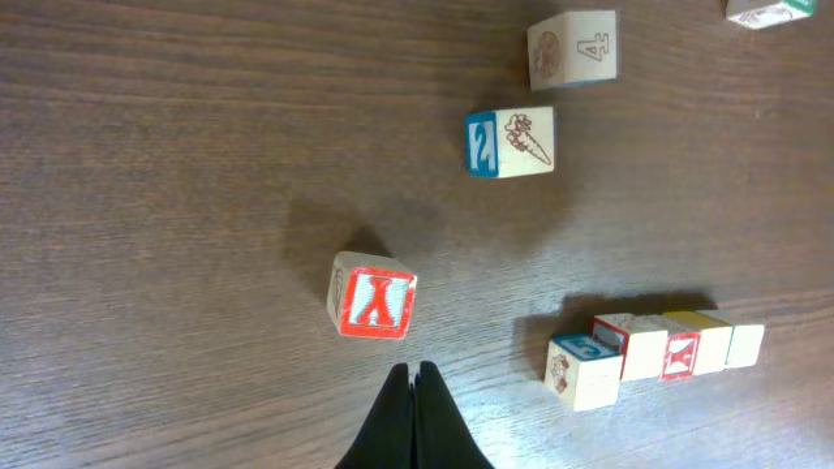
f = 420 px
The pale block at <583, 362> width?
Answer: 0.039 metres.
The pale block at <583, 362> or the red-faced cube at <372, 280>, which one's closer?
Answer: The red-faced cube.
